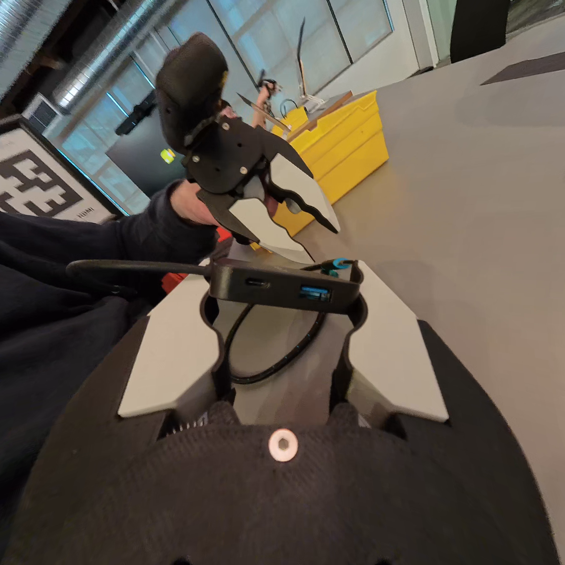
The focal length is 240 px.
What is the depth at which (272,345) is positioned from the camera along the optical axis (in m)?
0.246

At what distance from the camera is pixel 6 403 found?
0.644 feet

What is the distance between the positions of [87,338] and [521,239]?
0.419 meters

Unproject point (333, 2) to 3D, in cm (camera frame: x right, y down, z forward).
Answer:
(79.2, -434.6, 367.6)

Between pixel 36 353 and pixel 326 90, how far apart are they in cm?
538.3

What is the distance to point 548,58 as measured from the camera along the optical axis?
1.120 feet

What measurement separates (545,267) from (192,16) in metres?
5.638

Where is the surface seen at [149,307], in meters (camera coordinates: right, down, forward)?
(-0.222, 0.041, 0.396)

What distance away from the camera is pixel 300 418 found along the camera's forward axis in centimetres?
17.1

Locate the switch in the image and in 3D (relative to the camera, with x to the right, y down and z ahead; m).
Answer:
(284, 289), at (0.001, 0.002, 0.089)

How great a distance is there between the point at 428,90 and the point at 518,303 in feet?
2.269

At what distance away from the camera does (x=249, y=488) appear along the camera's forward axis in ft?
0.143

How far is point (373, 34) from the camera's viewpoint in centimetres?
388.8

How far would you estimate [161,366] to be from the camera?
0.230ft

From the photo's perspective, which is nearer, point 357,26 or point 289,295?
point 289,295

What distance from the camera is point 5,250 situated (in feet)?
0.937

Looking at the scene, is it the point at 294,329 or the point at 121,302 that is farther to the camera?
the point at 121,302

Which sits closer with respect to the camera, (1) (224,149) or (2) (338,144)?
(1) (224,149)
